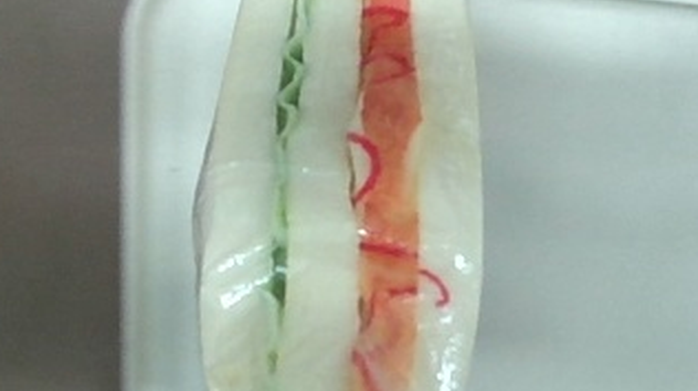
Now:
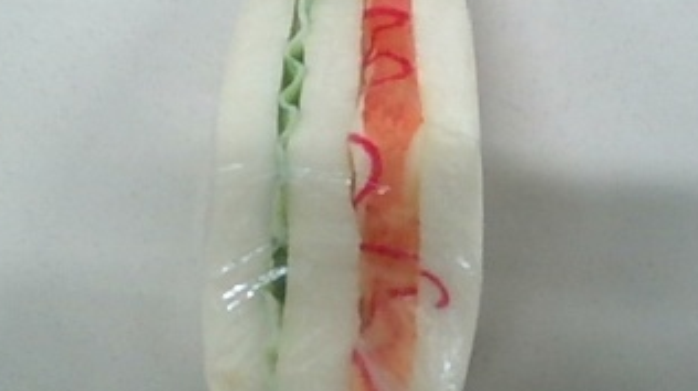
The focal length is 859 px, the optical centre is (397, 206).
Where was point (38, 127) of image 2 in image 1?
hidden
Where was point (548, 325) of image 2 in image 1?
out of view
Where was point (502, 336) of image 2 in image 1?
out of view
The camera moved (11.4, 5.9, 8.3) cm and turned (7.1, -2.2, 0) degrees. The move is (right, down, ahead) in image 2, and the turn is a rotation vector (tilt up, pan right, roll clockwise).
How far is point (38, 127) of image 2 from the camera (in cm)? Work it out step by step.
Match in image 1: hidden, so can't triangulate
Depth ≈ 22.9 cm
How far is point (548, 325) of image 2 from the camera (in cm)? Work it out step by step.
Match in image 1: out of view, so can't triangulate
Depth ≈ 23.8 cm
